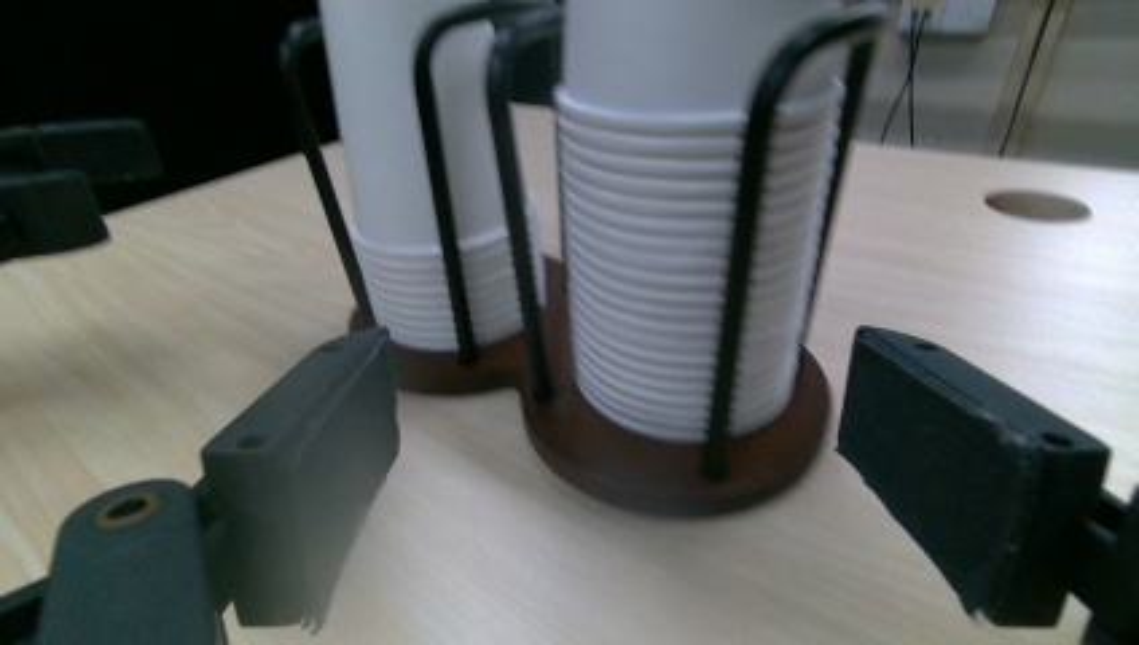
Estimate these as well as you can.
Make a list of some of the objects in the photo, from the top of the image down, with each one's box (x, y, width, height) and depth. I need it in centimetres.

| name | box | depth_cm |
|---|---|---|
| white paper cup stack | [556, 0, 288, 443] | 13.0 |
| white paper cup stack | [320, 0, 201, 352] | 18.1 |
| brown wooden cup holder | [395, 261, 435, 255] | 17.6 |

